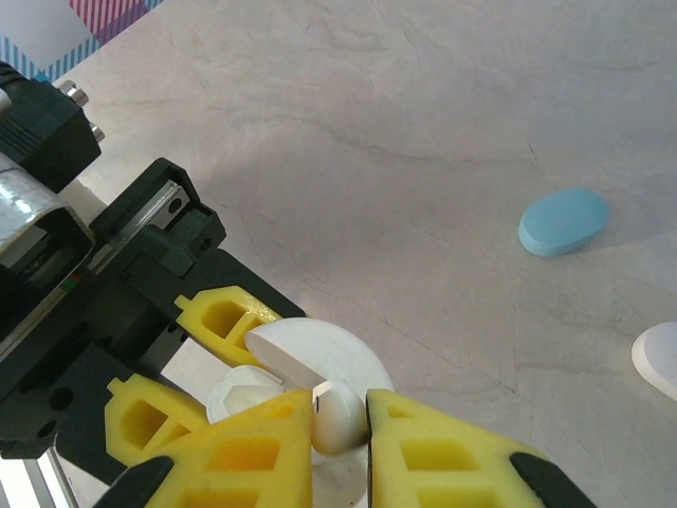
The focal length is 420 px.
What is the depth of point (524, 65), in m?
0.391
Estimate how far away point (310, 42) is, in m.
0.464
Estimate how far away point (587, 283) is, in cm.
29.5
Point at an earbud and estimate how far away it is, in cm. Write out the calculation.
Pixel: (340, 413)
Edge pixels: (339, 380), (339, 454)
Apparent size = 454 − 380 = 74 px
True size ≈ 1.5 cm
Depth = focal length × true size ÷ apparent size = 420 × 1.5 ÷ 74 = 8.5 cm
